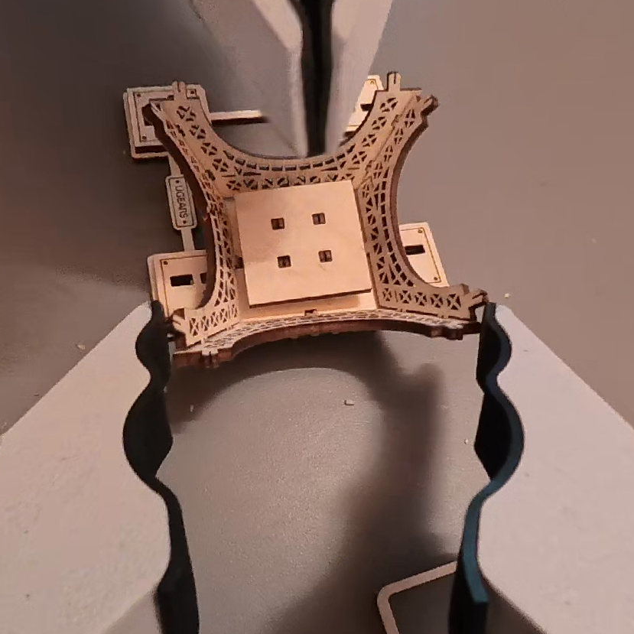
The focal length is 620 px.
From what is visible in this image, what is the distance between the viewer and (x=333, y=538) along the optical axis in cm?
14.8

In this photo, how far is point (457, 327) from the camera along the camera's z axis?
5.52 inches

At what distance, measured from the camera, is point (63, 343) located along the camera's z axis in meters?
0.161

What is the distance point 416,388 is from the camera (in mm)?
169

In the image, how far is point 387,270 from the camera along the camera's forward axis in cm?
16.0

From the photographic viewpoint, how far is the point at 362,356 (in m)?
0.171
